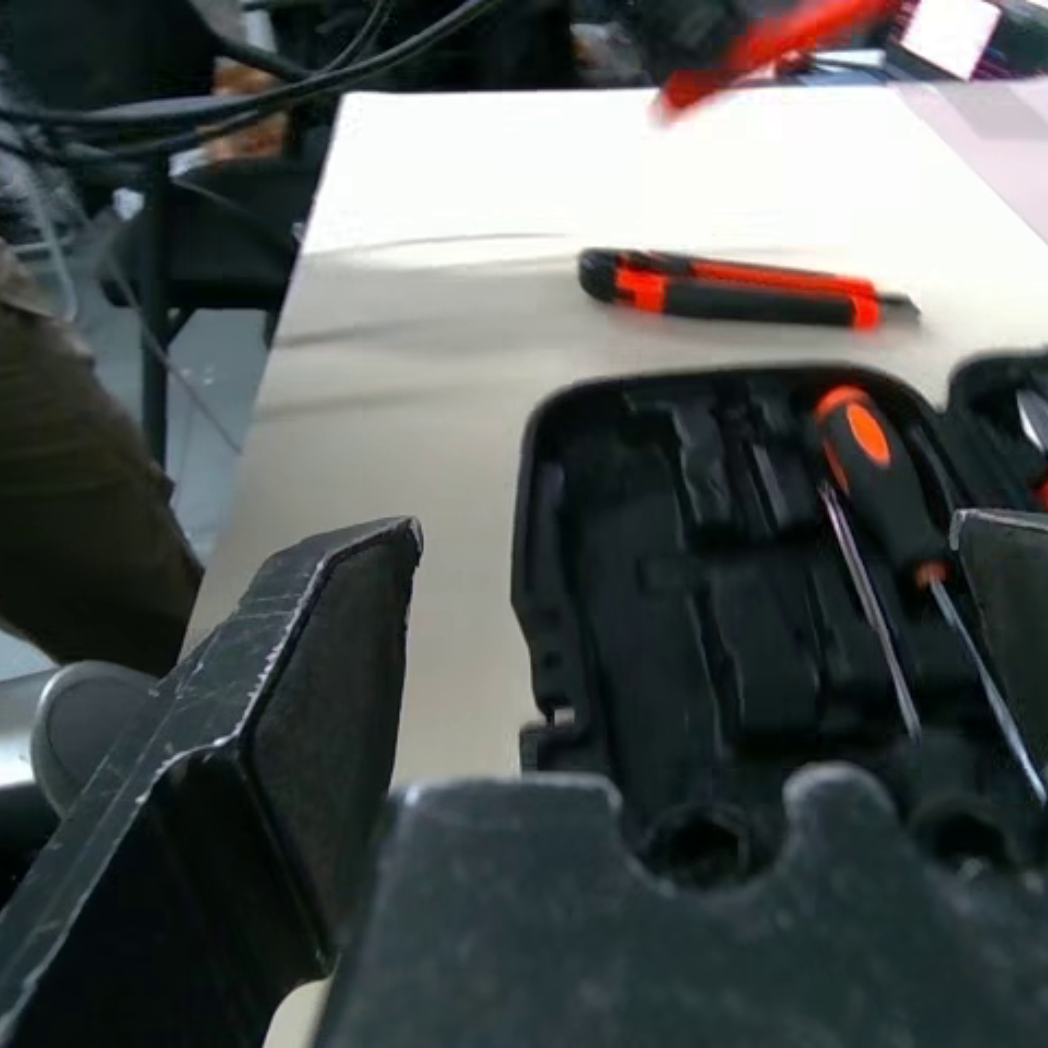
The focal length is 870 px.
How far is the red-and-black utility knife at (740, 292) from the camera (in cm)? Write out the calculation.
Physical span ≈ 15.5 cm
Endpoints: (580, 272), (915, 314)
Span in pixels = sqrt((915 - 580)^2 + (314 - 272)^2) = 338 px
Distance = focal length * physical span / span in pixels = 870 * 15.5 / 338 = 39.9 cm
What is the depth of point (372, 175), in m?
0.50
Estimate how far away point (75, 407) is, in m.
0.62
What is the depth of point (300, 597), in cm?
7.0
